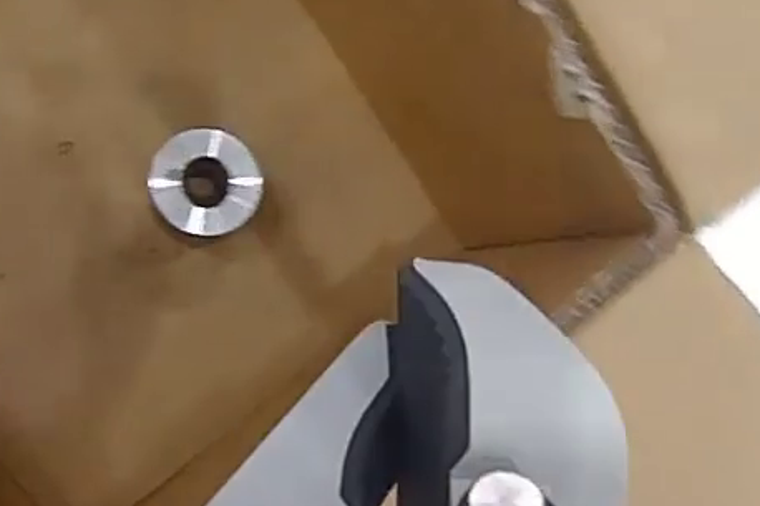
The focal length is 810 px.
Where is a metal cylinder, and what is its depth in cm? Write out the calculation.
Location: (206, 176)
Opposite edges: (165, 143), (245, 222)
Size in the image = sqrt((245 - 165)^2 + (222 - 143)^2) = 112 px
Actual size: about 4.5 cm
Depth = focal length * actual size / size in the image = 810 * 4.5 / 112 = 32.5 cm
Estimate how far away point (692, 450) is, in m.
0.223
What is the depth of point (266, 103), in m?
0.343
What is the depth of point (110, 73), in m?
0.321
